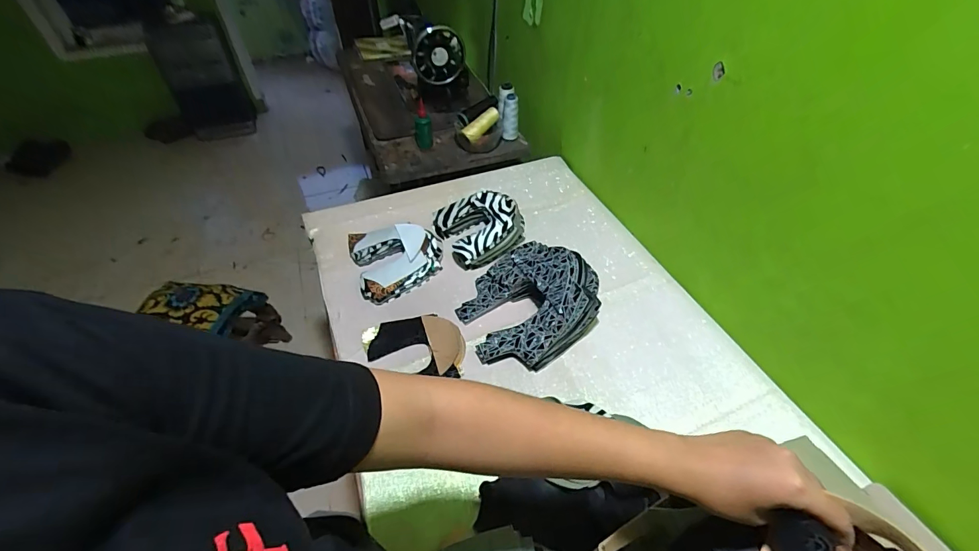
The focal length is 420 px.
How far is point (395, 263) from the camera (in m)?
0.762
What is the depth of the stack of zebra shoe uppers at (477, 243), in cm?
82.9
